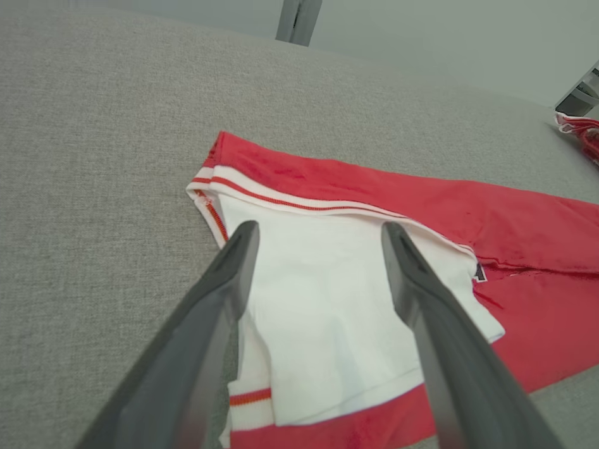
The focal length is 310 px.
depth at the point at [558, 182] (m): 0.342
measured depth of the white panel at [336, 313] (m): 0.154
the point at [426, 306] depth estimate (m): 0.073
the point at [257, 172] depth from viewpoint (m): 0.186
extra depth of the point at [145, 36] over the point at [490, 233] (m): 0.053
the point at [490, 233] / the white panel at [336, 313] distance (m): 0.148
depth at the point at [475, 363] (m): 0.060
camera range to the point at [591, 60] (m): 0.886
